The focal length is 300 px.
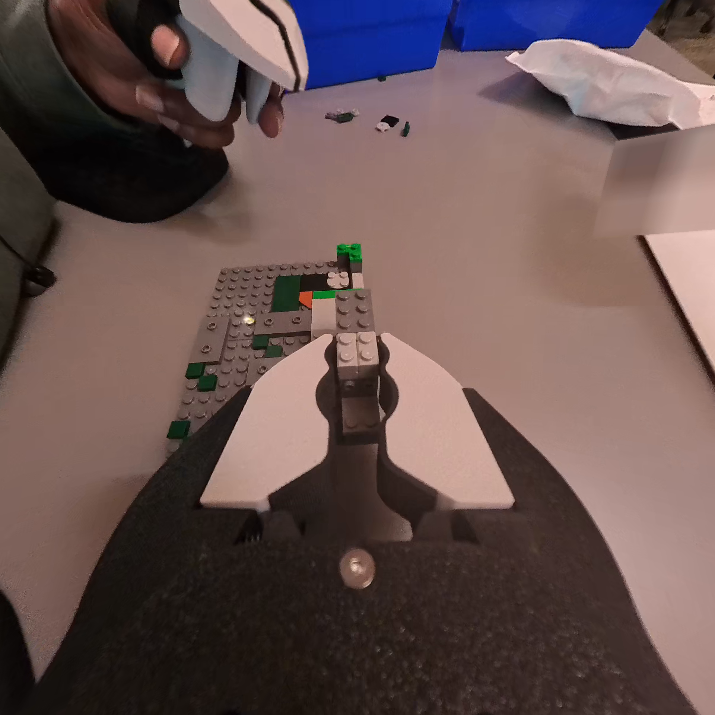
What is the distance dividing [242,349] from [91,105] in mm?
225

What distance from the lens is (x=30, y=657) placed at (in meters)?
0.13

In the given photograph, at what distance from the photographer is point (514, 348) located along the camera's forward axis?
0.20 meters

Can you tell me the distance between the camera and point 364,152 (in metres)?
0.31

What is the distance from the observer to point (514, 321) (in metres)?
0.21

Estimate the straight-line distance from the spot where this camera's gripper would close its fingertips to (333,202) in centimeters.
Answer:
18.7

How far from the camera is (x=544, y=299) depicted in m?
0.22

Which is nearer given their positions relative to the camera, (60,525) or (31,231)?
(60,525)

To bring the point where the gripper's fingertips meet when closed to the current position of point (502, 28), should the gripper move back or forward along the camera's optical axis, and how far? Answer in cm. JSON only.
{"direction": "forward", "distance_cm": 27.6}

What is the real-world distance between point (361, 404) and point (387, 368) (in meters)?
0.03

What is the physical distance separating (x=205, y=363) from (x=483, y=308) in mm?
189

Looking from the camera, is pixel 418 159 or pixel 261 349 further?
pixel 418 159

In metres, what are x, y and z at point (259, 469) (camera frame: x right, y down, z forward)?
(-0.023, 0.026, 0.070)

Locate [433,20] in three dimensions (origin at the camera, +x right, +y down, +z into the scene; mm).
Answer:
(92, -407, 363)

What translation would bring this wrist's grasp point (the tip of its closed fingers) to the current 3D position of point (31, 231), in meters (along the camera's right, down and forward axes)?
(-0.233, -0.082, 0.070)

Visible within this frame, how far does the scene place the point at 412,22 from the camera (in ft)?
1.17

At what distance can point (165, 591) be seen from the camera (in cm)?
4.7

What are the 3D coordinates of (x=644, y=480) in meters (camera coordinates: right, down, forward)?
(0.155, 0.066, 0.162)

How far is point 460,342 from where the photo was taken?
20.4 centimetres

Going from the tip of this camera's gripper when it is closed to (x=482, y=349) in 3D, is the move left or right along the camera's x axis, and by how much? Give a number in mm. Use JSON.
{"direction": "right", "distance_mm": 83}

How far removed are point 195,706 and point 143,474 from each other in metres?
0.16

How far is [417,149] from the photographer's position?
316 mm

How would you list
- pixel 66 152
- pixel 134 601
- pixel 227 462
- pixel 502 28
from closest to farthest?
1. pixel 134 601
2. pixel 227 462
3. pixel 66 152
4. pixel 502 28

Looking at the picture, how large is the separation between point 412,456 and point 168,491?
55 mm

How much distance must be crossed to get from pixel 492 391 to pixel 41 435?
0.867 feet

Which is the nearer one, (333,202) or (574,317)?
(574,317)

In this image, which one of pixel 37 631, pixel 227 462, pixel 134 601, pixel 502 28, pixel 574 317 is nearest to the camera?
pixel 134 601
